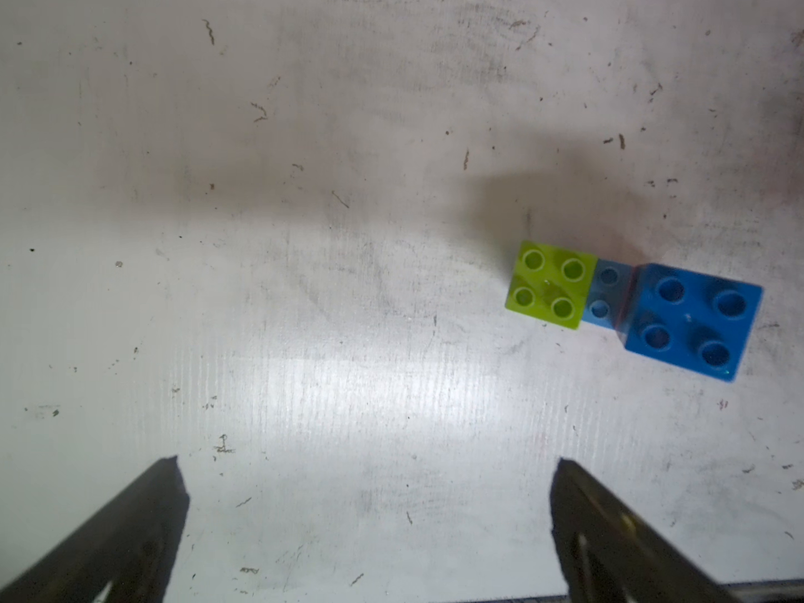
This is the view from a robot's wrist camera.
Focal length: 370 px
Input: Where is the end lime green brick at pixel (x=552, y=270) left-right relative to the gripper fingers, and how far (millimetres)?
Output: 89 millimetres right.
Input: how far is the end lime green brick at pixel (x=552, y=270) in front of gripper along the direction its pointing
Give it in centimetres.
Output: Approximately 9.6 centimetres.
